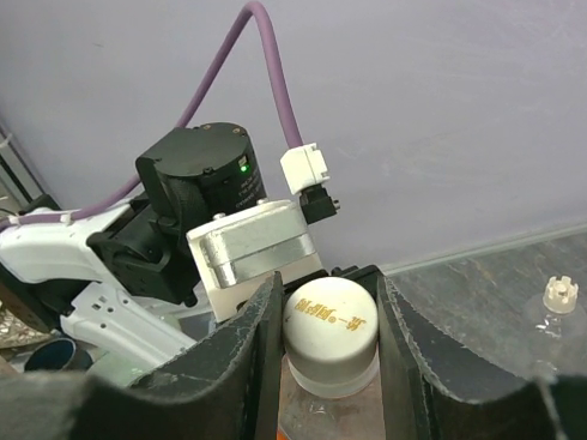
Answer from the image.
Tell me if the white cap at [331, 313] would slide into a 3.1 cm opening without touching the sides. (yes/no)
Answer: yes
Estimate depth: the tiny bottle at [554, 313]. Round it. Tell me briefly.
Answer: Estimated at 51 cm.
